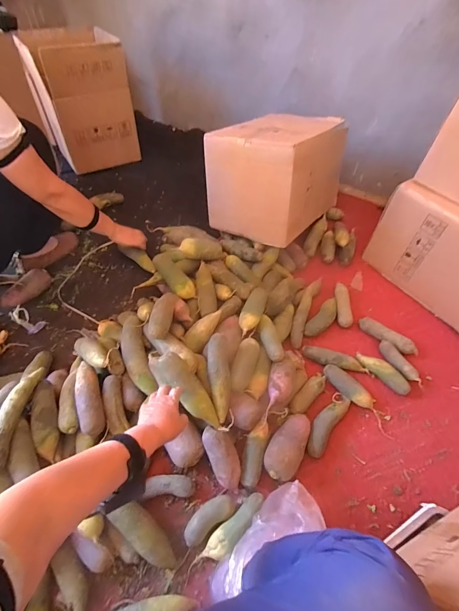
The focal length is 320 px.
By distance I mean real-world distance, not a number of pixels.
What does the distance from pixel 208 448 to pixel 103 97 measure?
136.5 centimetres

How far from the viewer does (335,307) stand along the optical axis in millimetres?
1016

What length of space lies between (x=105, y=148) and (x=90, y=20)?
0.80m

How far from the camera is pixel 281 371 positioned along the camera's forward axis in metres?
0.81

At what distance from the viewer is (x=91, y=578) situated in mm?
603

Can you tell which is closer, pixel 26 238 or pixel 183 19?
pixel 26 238

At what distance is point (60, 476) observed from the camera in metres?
0.32

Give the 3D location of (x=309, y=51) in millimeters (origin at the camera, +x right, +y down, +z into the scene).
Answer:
(309, -979, 1222)

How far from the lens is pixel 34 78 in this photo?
1.29 meters

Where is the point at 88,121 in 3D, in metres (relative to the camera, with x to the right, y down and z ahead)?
(-0.570, -0.744, 1.282)

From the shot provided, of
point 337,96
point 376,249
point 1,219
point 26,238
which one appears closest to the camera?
point 1,219

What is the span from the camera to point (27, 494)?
0.29 m

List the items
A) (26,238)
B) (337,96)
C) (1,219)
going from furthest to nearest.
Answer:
(337,96), (26,238), (1,219)

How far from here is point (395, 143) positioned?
128.8 centimetres

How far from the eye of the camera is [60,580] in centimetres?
58.2

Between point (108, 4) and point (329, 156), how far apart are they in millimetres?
1454

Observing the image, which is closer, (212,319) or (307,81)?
(212,319)

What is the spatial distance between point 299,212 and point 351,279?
31.2cm

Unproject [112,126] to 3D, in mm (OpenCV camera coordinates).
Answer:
(-499, -762, 1349)

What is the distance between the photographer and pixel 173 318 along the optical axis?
0.83 meters

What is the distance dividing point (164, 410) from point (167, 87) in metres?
1.58

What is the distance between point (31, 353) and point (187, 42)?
4.681ft

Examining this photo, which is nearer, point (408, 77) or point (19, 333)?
point (19, 333)
